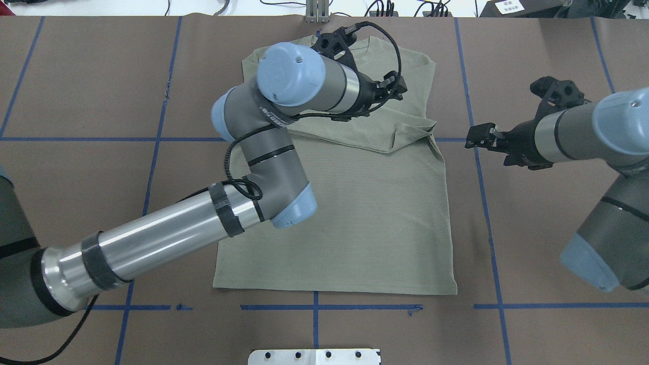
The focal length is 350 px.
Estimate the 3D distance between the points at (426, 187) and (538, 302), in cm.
34.1
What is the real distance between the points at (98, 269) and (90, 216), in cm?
45.4
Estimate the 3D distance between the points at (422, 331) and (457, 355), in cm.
8.1
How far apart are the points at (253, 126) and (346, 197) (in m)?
0.40
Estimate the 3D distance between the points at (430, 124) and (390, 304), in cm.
44.4
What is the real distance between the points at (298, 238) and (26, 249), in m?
0.48
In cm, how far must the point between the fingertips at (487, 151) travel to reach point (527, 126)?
15.9
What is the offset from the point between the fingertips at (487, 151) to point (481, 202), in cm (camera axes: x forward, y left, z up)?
12.3, -4.2, -10.9
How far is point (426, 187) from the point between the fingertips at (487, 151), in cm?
17.4
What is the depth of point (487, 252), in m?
0.80
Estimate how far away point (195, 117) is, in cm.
90.8
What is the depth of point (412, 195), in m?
0.85
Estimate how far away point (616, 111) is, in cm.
41.5
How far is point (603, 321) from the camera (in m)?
0.76
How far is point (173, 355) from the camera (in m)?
0.72
